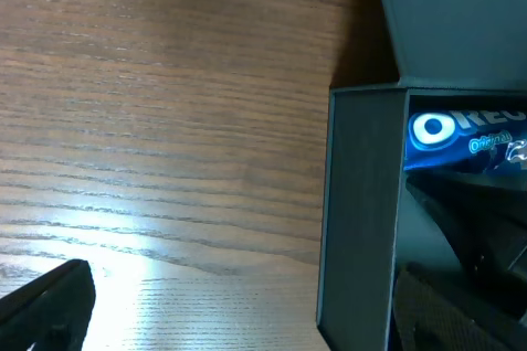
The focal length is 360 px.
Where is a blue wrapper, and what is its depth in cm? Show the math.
Position in the image: (457, 139)
Opposite edges: (467, 110), (467, 171)
Size in the image = 171 - 110 = 61 px
Real size ≈ 3.9 cm
Distance = focal length × real size / size in the image = 360 × 3.9 / 61 = 23.0 cm
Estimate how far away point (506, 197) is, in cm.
18.5
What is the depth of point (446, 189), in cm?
20.8
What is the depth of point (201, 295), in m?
0.255
